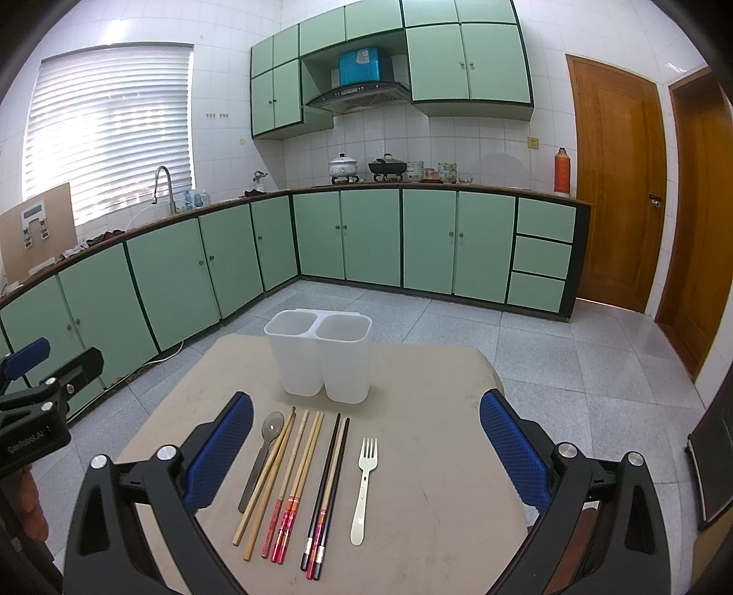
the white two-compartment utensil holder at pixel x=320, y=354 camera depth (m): 0.38
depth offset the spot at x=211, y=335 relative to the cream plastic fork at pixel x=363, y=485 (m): 1.34
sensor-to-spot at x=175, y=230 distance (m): 1.28
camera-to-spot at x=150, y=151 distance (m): 1.35
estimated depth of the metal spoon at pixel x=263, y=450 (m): 0.33
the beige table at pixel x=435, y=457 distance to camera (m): 0.32
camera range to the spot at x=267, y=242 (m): 2.00
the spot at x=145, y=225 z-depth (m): 1.12
